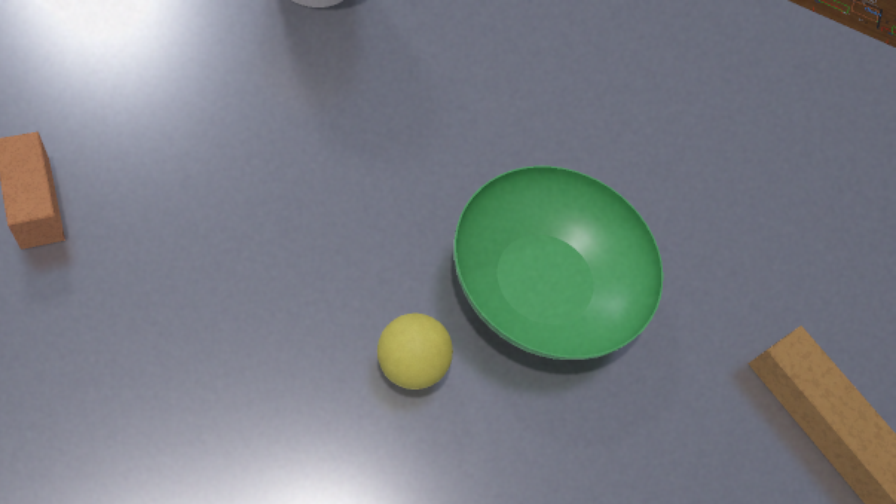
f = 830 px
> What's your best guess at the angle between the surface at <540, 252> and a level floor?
Approx. 0 degrees.
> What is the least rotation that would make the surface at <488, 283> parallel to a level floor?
Approx. 25 degrees.
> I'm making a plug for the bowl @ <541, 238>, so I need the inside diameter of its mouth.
Approx. 11.9 centimetres.
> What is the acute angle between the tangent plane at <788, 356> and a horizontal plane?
Approx. 0 degrees.
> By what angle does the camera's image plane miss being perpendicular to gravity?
Approx. 30 degrees.
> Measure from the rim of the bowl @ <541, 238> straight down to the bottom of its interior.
Approx. 2.8 centimetres.
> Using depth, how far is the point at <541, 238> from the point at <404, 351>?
Approx. 13.2 centimetres.
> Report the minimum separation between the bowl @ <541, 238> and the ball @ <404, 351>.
Approx. 2.0 centimetres.
